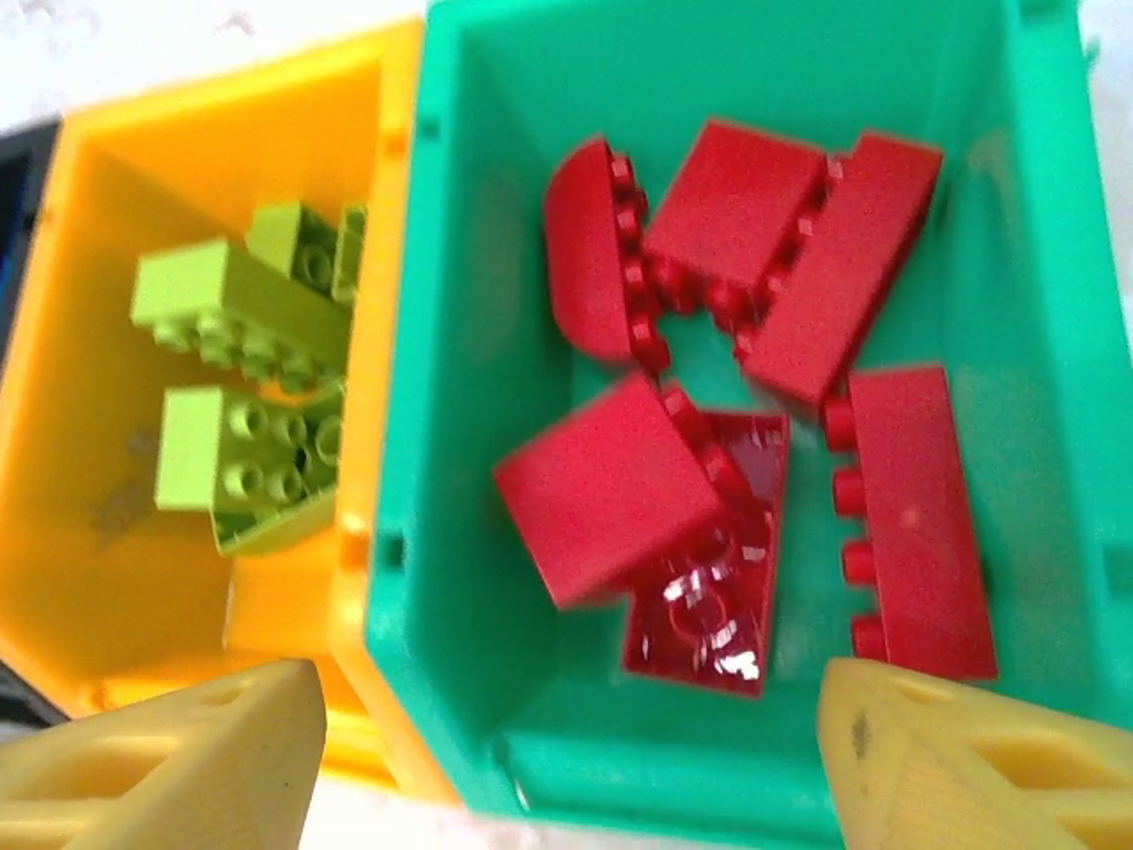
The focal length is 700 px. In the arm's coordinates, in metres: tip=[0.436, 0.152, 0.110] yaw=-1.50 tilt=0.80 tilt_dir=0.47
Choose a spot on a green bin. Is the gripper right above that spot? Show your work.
Green bin: at (443, 355)
Spot straight below the gripper: (684, 668)
Offset right in the image ≈ -0.033 m
Offset up in the image ≈ 0.060 m
Image right, in the arm's axes = (cos(yaw), sin(yaw)) = (cos(-1.50), sin(-1.50)) = (0.071, -0.997)
Image up, in the arm's axes = (-sin(yaw), cos(yaw)) = (0.997, 0.071)
Move = offset right * image right + offset up * image up = -0.033 * (0.071, -0.997) + 0.060 * (0.997, 0.071) = (0.057, 0.037) m
Target = tip + move = (0.436, 0.152) + (0.057, 0.037) = (0.493, 0.189) m
Distance to move = sqrt(0.057^2 + 0.037^2) = 0.068 m
Lined up (within 0.02 m)? 0.068 >= 0.02, so no
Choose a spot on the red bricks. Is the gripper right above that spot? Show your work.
Red bricks: at (735, 195)
Spot straight below the gripper: (684, 668)
Offset right in the image ≈ 0.021 m
Offset up in the image ≈ 0.109 m
Image right, in the arm's axes = (cos(yaw), sin(yaw)) = (cos(-1.50), sin(-1.50)) = (0.071, -0.997)
Image up, in the arm's axes = (-sin(yaw), cos(yaw)) = (0.997, 0.071)
Move = offset right * image right + offset up * image up = 0.021 * (0.071, -0.997) + 0.109 * (0.997, 0.071) = (0.110, -0.013) m
Target = tip + move = (0.436, 0.152) + (0.110, -0.013) = (0.546, 0.139) m
Distance to move = sqrt(0.110^2 + (-0.013)^2) = 0.111 m
Lined up (within 0.02 m)? 0.111 >= 0.02, so no
